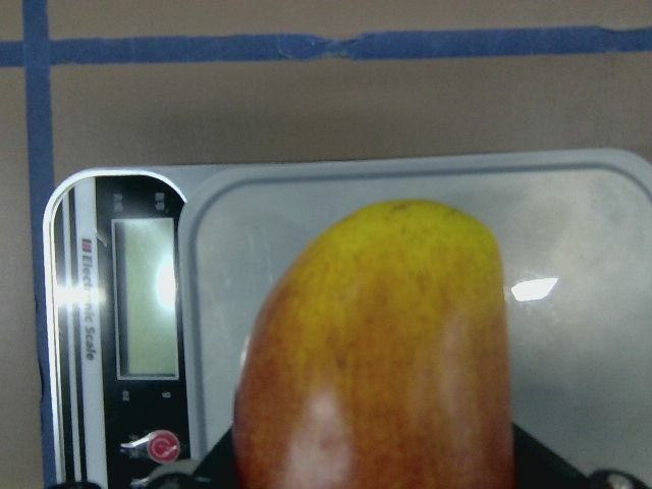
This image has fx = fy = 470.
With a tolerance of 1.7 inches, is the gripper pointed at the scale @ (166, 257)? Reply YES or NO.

NO

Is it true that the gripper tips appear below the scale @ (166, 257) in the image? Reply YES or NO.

YES

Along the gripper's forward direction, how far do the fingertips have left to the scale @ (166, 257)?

0.5 centimetres

